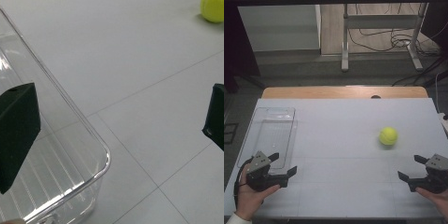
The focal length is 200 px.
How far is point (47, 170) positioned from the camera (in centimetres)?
15.5

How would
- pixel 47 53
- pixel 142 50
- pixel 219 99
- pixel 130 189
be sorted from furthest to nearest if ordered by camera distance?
pixel 142 50, pixel 47 53, pixel 130 189, pixel 219 99

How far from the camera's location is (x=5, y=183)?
73 millimetres

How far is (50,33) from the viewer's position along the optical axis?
282 mm

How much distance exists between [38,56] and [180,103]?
174 mm

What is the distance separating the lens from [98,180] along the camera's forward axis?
0.157 metres

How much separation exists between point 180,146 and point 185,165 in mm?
19

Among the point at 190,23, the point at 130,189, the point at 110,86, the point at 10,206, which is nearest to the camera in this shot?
the point at 10,206

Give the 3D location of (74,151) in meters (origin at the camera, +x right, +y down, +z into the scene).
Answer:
(-0.031, 0.033, 0.171)

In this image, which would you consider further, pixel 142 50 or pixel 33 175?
pixel 142 50

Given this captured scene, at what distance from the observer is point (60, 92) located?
0.695ft

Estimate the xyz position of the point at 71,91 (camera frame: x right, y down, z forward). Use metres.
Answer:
(-0.043, -0.021, 0.214)

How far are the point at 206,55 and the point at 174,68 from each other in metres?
0.069

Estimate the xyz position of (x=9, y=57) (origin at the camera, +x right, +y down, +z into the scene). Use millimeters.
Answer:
(-123, -65, 241)

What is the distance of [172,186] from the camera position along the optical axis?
164mm

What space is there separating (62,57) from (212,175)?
0.669 ft

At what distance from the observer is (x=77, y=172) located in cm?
15.9

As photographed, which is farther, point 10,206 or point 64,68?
point 64,68

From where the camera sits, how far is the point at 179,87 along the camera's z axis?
0.800 ft

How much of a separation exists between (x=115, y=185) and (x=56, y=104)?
3.78 inches

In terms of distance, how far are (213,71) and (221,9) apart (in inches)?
5.41

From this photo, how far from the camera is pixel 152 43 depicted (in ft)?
0.983

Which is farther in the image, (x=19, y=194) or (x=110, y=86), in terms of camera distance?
(x=110, y=86)
